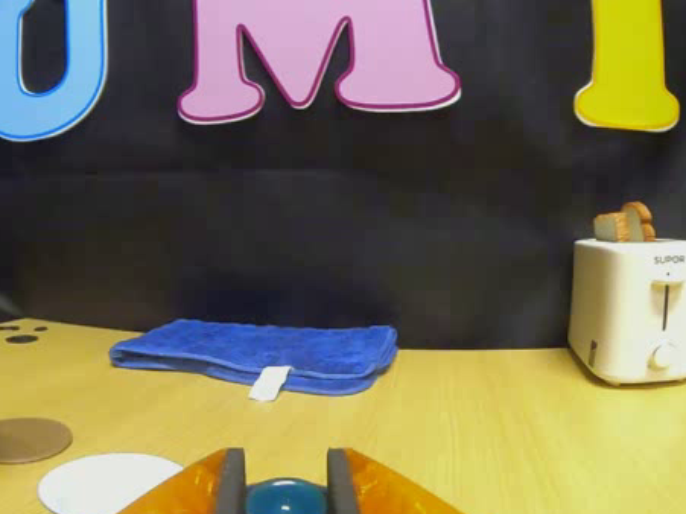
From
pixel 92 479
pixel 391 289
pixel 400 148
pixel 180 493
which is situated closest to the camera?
pixel 180 493

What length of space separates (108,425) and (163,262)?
36.6cm

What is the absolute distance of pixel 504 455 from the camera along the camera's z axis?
1.105 feet

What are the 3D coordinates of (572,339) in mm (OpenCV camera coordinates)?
(305, 124, 587)

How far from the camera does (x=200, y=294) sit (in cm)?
71.7

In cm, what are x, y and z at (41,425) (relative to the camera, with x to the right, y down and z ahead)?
(-27.2, 18.1, 36.3)

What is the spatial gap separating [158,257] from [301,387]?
1.136ft

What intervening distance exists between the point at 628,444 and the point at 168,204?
668 mm

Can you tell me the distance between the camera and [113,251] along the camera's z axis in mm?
725

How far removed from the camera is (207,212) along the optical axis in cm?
68.0

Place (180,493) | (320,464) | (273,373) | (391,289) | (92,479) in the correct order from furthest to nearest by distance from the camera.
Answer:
(391,289), (273,373), (320,464), (92,479), (180,493)

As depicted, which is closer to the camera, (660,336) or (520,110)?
(660,336)

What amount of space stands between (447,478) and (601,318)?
10.27 inches

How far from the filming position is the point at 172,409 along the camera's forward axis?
0.451 metres

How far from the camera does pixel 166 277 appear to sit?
2.362 ft

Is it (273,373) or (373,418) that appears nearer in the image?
(373,418)

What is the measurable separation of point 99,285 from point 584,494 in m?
0.762

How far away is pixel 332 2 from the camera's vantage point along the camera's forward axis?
1.858 feet

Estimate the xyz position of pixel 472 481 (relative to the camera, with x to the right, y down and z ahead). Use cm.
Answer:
(9.5, 17.7, 30.2)

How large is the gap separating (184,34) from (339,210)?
0.374 m

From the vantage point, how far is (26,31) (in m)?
0.649

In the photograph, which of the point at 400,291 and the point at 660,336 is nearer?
the point at 660,336

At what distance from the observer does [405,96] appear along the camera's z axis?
58.2 centimetres
